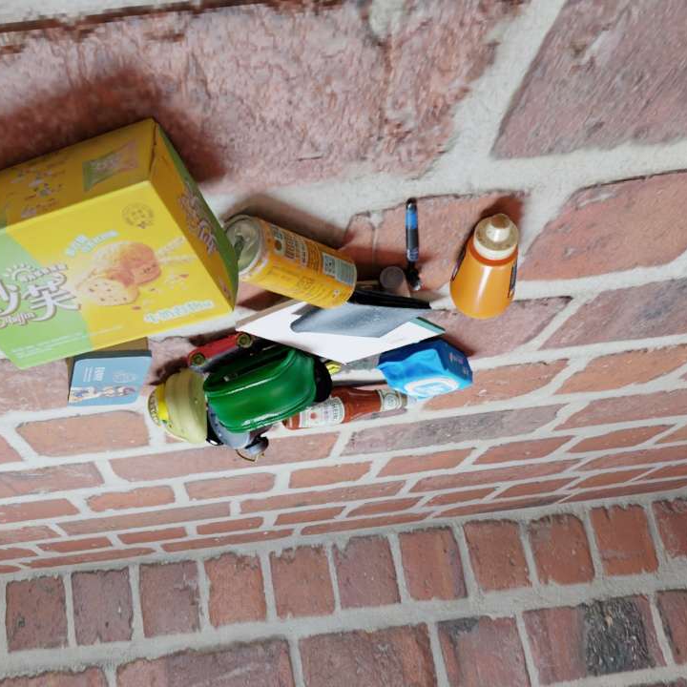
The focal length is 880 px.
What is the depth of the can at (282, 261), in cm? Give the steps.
Edges: (224, 230), (356, 276)
True span across the line of sight ~ 13.1 cm
Span in pixels = sqrt((356 - 224)**2 + (276 - 230)**2) = 140 px
Depth = focal length * true span / span in pixels = 880 * 13.1 / 140 = 82.3 cm
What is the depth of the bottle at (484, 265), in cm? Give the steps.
Edges: (507, 216), (468, 317)
True span across the line of sight ~ 10.9 cm
Span in pixels = sqrt((507 - 468)**2 + (317 - 216)**2) = 108 px
Depth = focal length * true span / span in pixels = 880 * 10.9 / 108 = 88.8 cm
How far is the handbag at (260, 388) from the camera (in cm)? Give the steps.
Edges: (207, 406), (315, 361)
True span across the line of sight ~ 14.4 cm
Span in pixels = sqrt((315 - 207)**2 + (406 - 361)**2) = 117 px
Depth = focal length * true span / span in pixels = 880 * 14.4 / 117 = 108.3 cm
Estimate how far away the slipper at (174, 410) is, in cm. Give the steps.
Edges: (188, 368), (188, 443)
True span across the line of sight ~ 10.2 cm
Span in pixels = 443 - 368 = 75 px
Depth = focal length * true span / span in pixels = 880 * 10.2 / 75 = 119.7 cm
